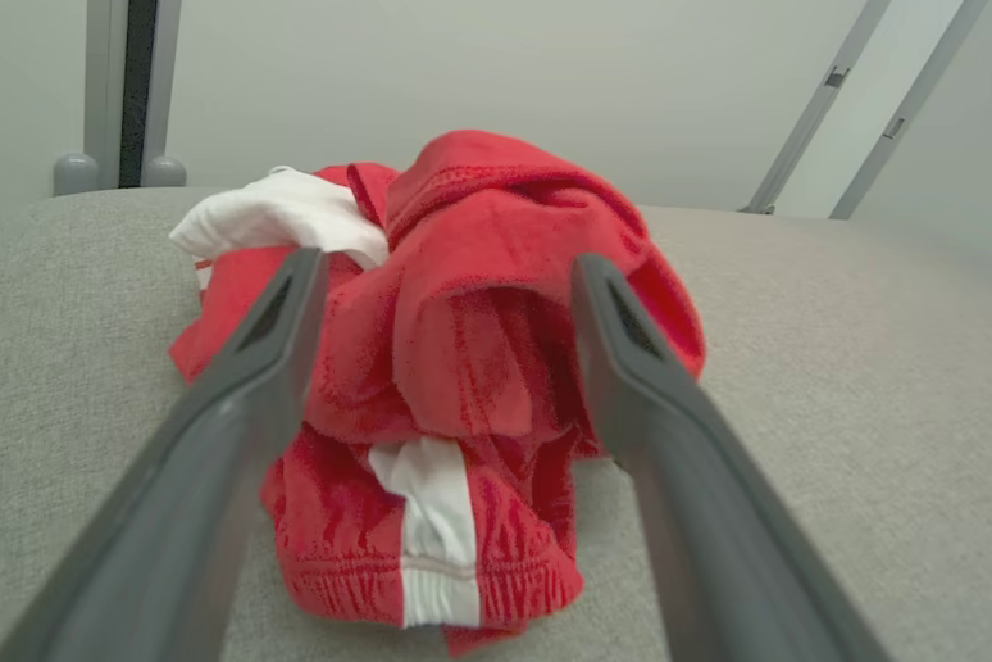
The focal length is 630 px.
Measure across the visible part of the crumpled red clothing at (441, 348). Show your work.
Physical span ≈ 14.5 cm
Edge pixels: (350, 164), (568, 603)
Apparent span = √((568 - 350)² + (603 - 164)²) = 490 px
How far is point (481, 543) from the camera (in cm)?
14.9
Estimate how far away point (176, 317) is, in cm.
27.8
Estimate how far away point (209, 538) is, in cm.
6.4
